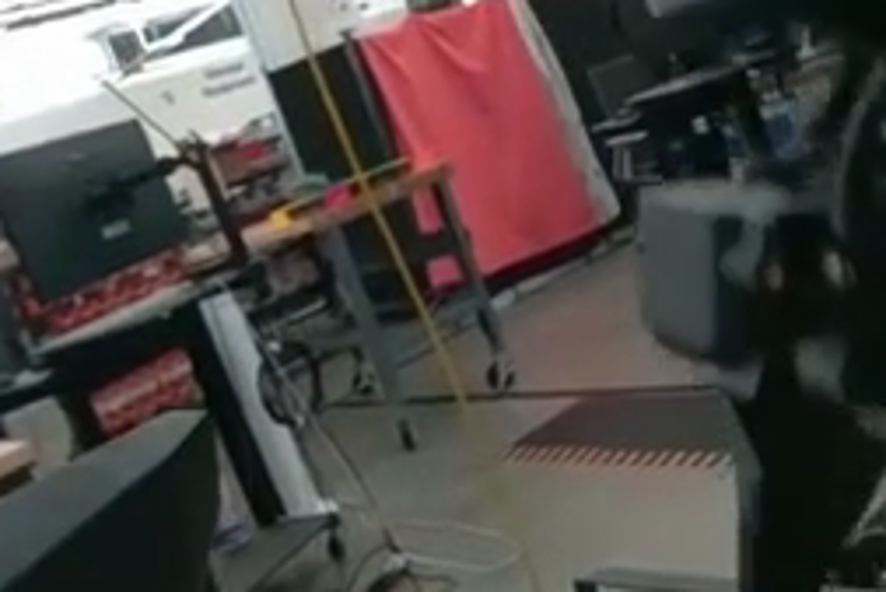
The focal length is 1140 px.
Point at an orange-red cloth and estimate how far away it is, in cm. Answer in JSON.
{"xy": [450, 61], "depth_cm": 528.5}
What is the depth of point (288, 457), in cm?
367.9
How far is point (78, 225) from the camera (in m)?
3.23
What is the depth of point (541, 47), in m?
5.48
